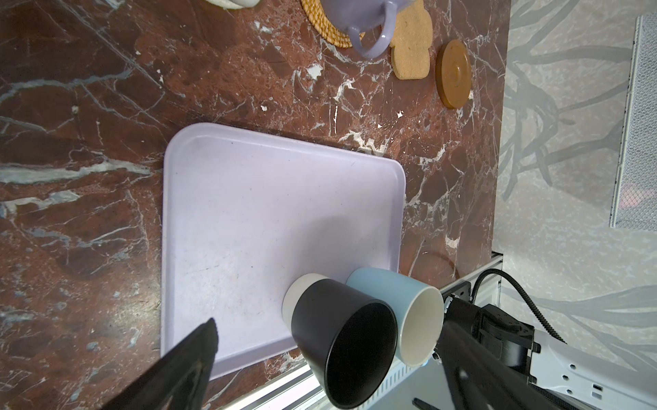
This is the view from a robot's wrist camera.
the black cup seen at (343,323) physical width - 0.089 m
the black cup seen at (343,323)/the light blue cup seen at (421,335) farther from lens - the light blue cup
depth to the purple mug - 0.242 m
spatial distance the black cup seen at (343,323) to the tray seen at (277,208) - 0.128 m
